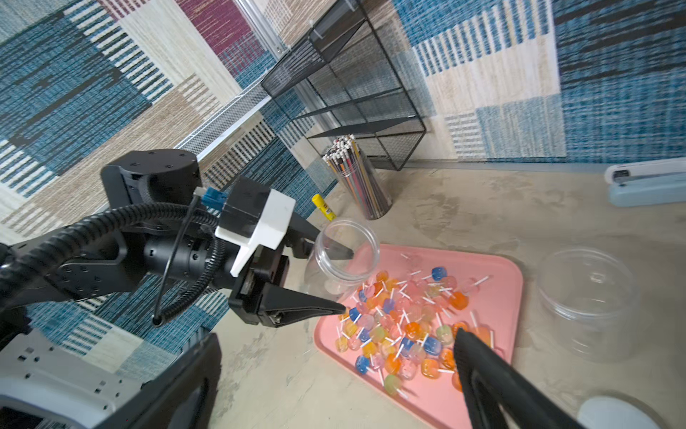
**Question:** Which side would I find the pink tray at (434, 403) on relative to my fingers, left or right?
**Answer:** right

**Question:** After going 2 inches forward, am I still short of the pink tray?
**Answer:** yes

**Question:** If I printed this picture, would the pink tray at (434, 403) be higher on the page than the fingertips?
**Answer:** no

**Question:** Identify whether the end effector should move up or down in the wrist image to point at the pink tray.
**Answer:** down

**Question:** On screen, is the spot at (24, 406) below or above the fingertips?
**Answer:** below

